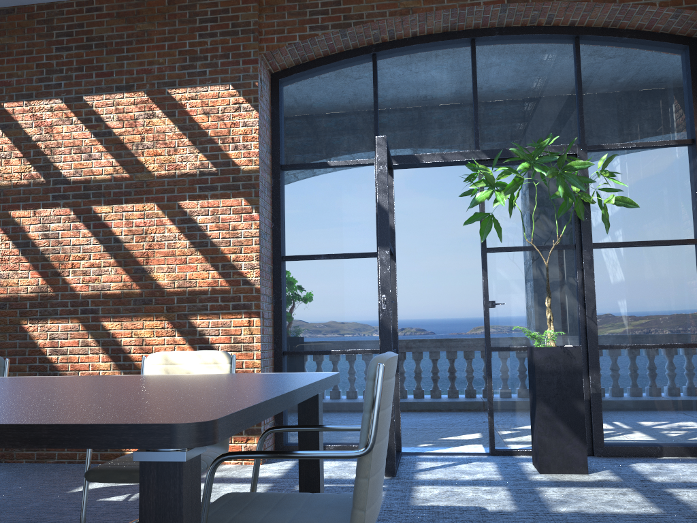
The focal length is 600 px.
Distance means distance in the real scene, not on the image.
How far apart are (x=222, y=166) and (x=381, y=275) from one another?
1.69 meters

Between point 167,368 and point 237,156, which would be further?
point 237,156

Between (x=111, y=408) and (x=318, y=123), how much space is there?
4271 mm

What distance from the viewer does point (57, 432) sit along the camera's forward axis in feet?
4.08

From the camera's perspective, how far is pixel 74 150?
204 inches

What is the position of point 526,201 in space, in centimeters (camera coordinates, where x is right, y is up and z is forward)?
(150, 71, 509)

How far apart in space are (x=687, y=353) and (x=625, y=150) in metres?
1.72

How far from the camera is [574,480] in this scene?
401 centimetres

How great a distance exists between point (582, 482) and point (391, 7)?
3.88 metres

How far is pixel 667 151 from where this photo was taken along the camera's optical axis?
497cm

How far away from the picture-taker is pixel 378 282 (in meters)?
5.13

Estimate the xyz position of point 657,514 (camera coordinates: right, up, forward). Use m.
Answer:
(1.65, -1.22, 3.23)

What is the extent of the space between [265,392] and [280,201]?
11.8ft

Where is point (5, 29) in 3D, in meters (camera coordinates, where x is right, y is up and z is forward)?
(-3.07, 2.28, 5.39)

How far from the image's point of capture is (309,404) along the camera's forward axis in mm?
2809

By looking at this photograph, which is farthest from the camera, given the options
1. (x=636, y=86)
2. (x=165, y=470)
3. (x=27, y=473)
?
(x=636, y=86)

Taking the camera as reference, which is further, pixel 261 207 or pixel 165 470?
pixel 261 207

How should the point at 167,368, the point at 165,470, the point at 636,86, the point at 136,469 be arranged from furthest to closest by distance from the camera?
the point at 636,86 → the point at 167,368 → the point at 136,469 → the point at 165,470

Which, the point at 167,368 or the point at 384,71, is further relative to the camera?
the point at 384,71

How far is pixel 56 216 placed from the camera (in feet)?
16.9

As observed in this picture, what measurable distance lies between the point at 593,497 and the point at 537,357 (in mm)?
1030

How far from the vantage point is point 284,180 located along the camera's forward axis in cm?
540

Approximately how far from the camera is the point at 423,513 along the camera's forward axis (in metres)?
3.33
